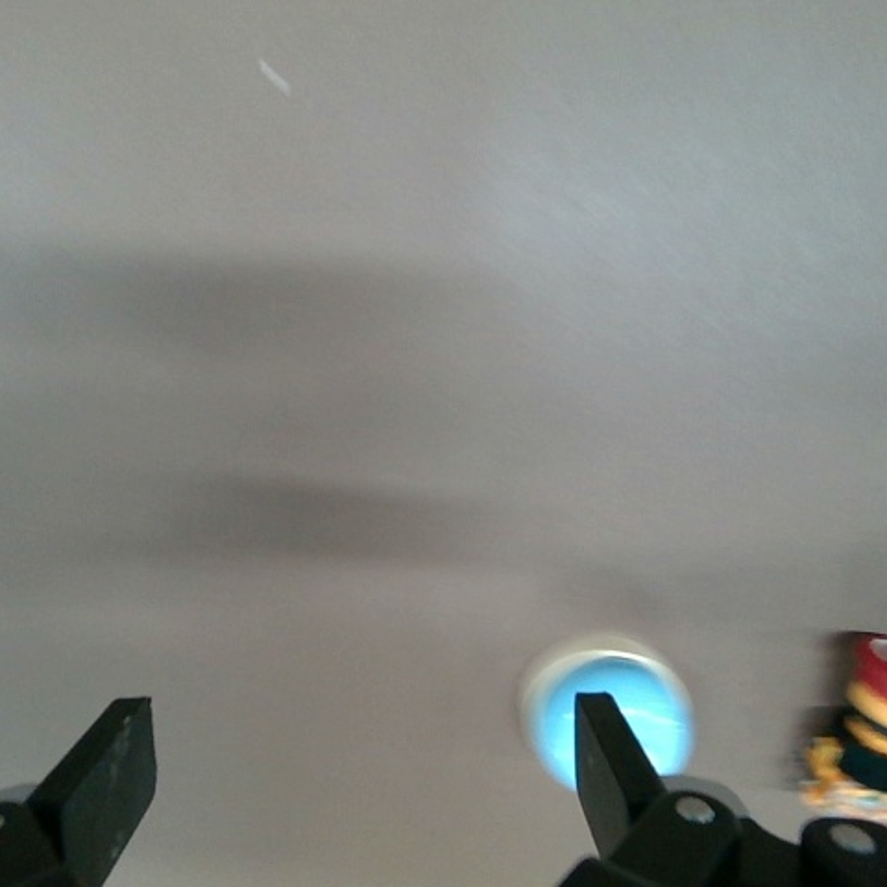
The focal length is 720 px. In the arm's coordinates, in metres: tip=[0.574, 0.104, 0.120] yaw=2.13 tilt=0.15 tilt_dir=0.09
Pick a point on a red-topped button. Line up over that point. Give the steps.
Red-topped button: pixel (884, 730)
Spot straight below the gripper: (401, 518)
Error right in the picture ≈ 0.186 m
Error up in the picture ≈ -0.078 m
Picture right, in the arm's axes = (cos(yaw), sin(yaw)) = (cos(2.13), sin(2.13)) = (-0.531, 0.848)
Picture up, in the arm's axes = (-sin(yaw), cos(yaw)) = (-0.848, -0.531)
Move = error right × picture right + error up × picture up = 0.186 × (-0.531, 0.848) + (-0.078) × (-0.848, -0.531) = (-0.033, 0.199) m
Goal = tip + move = (0.574, 0.104) + (-0.033, 0.199) = (0.541, 0.303) m
Distance to move = √((-0.033)² + 0.199²) = 0.202 m
Lined up before moving (within 0.02 m)? 0.202 ≥ 0.02, so no
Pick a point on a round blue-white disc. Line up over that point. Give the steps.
Round blue-white disc: pixel (656, 714)
Spot straight below the gripper: (401, 518)
Error right in the picture ≈ 0.098 m
Error up in the picture ≈ -0.068 m
Picture right, in the arm's axes = (cos(yaw), sin(yaw)) = (cos(2.13), sin(2.13)) = (-0.531, 0.848)
Picture up, in the arm's axes = (-sin(yaw), cos(yaw)) = (-0.848, -0.531)
Move = error right × picture right + error up × picture up = 0.098 × (-0.531, 0.848) + (-0.068) × (-0.848, -0.531) = (0.006, 0.119) m
Goal = tip + move = (0.574, 0.104) + (0.006, 0.119) = (0.580, 0.223) m
Distance to move = √(0.006² + 0.119²) = 0.119 m
Lined up before moving (within 0.02 m)? 0.119 ≥ 0.02, so no
